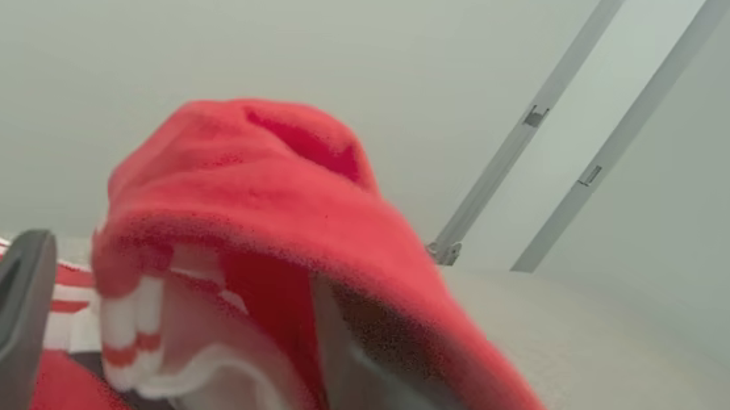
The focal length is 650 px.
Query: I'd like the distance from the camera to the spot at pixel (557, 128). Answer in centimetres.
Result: 118.1 centimetres.
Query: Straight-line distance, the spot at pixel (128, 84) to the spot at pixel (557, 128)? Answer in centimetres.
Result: 76.4 centimetres.
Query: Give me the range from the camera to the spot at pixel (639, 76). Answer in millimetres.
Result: 1124 millimetres.
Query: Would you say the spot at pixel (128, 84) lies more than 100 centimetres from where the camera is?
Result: No.
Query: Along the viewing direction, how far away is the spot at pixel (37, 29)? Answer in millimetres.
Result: 548 millimetres.
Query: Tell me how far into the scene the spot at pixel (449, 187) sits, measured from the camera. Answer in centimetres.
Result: 123.3 centimetres.
